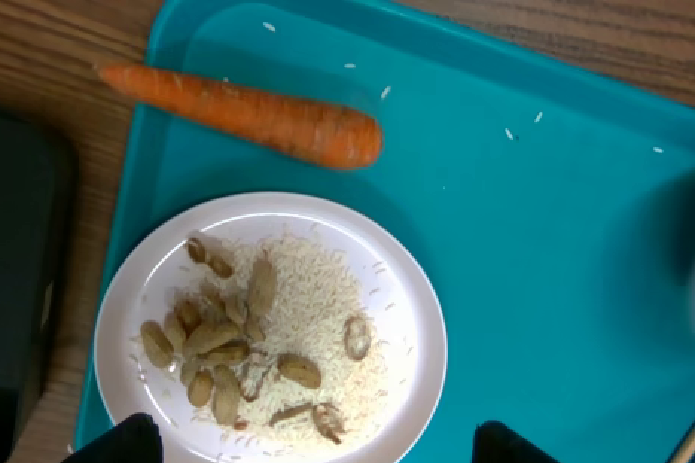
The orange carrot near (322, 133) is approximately 21 mm in width.
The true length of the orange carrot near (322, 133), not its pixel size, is 124 mm.
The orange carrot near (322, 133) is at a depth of 218 mm.
